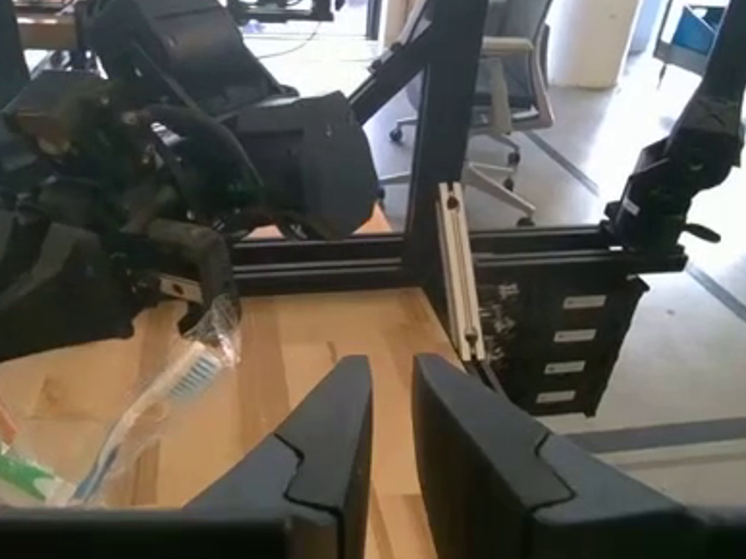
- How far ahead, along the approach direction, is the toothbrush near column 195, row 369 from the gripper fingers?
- 12.4 centimeters.
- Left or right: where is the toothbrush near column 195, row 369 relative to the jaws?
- Left.
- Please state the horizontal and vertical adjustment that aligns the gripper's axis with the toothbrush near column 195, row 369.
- 6.8 centimeters to the left, 7.0 centimeters down.
